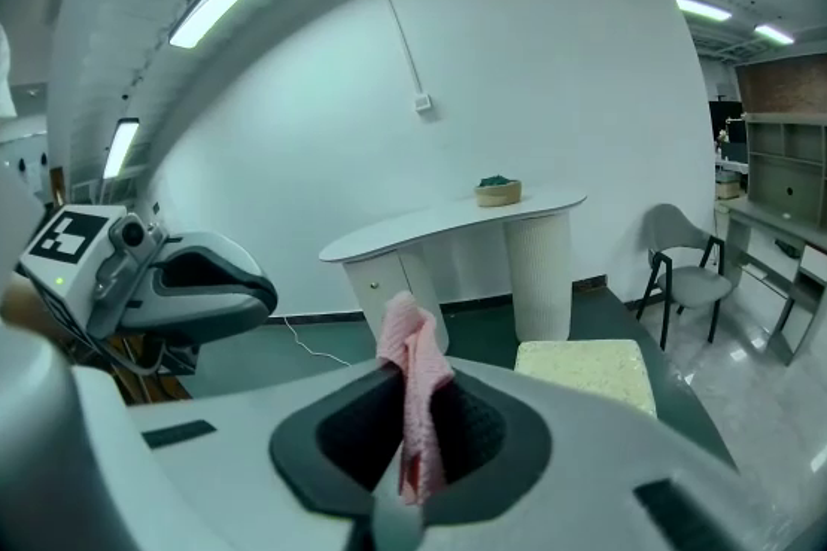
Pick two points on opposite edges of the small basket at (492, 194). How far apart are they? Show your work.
True size ≈ 18.6 cm
Edges: (477, 198), (521, 191)
Size in the image = √((521 − 477)² + (198 − 191)²) = 45 px
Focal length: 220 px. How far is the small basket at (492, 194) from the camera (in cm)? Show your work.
Distance = focal length × true size ÷ size in the image = 220 × 18.6 ÷ 45 = 90.9 cm
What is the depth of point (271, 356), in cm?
155.6
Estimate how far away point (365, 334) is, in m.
1.57
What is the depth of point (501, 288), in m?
1.40
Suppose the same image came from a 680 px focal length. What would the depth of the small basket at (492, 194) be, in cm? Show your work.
Distance = focal length × true size ÷ size in the image = 680 × 18.6 ÷ 45 = 281.1 cm
